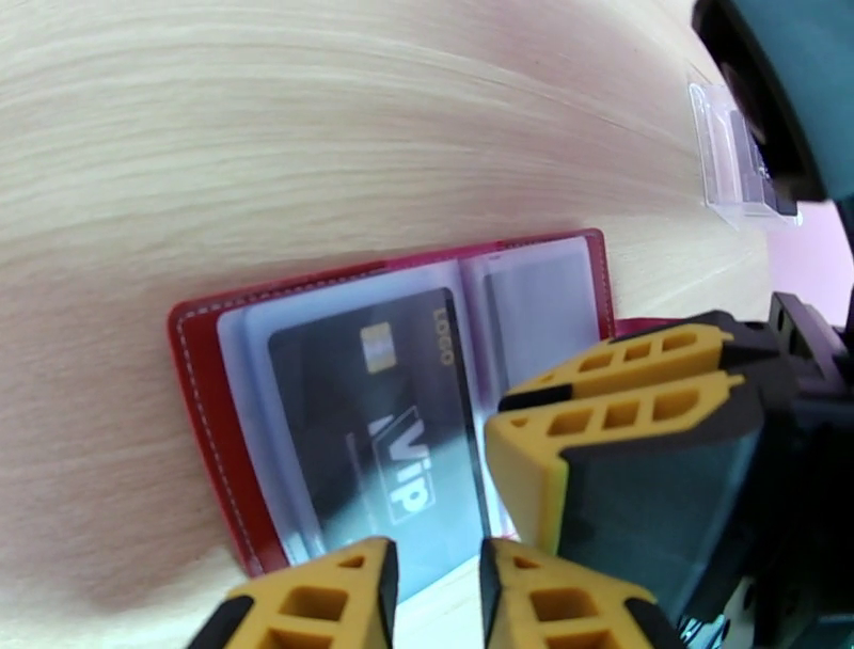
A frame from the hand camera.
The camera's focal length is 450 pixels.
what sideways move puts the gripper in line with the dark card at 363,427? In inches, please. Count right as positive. -0.7
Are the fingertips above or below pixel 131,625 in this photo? above
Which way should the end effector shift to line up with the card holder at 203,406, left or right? left
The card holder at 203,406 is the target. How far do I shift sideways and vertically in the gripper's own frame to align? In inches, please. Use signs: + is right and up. (-2.0, 1.2)
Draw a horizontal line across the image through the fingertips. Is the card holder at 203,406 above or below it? above
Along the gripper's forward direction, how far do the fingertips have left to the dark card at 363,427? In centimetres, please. 2.8
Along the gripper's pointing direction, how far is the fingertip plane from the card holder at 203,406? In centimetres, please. 1.3
